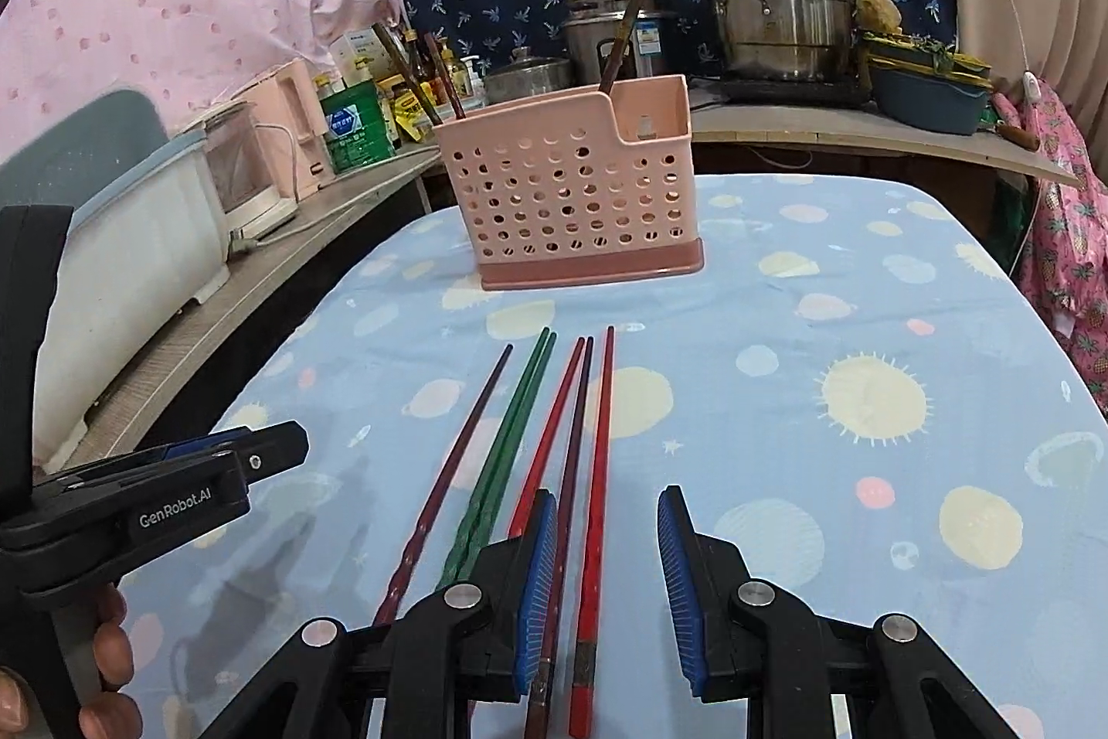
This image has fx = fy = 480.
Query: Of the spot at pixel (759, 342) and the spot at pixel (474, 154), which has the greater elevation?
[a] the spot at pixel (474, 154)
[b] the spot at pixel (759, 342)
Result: [a] the spot at pixel (474, 154)
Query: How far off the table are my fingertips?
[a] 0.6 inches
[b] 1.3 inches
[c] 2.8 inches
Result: [c] 2.8 inches
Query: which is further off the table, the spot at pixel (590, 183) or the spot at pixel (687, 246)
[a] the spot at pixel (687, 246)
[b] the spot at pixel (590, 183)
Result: [b] the spot at pixel (590, 183)
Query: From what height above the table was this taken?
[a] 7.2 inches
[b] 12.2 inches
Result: [a] 7.2 inches
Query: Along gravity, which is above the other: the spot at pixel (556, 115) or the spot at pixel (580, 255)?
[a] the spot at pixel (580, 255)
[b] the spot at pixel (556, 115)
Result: [b] the spot at pixel (556, 115)
